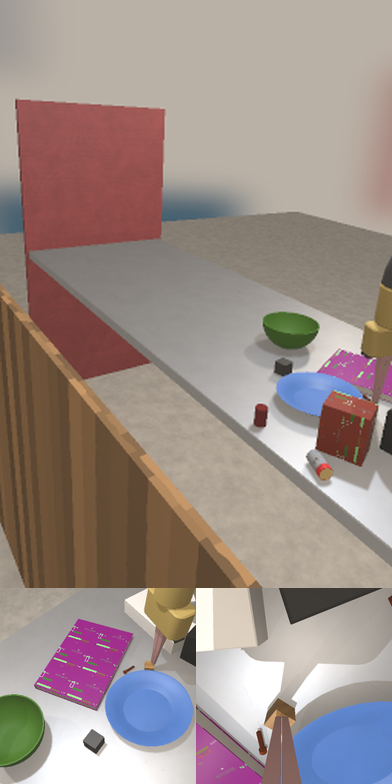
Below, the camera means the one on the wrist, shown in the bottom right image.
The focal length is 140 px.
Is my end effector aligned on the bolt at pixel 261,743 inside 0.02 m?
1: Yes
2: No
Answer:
2: No
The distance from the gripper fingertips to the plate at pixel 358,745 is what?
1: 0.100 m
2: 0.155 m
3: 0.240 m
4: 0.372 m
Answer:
1: 0.100 m
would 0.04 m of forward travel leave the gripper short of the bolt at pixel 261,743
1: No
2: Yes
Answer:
1: No
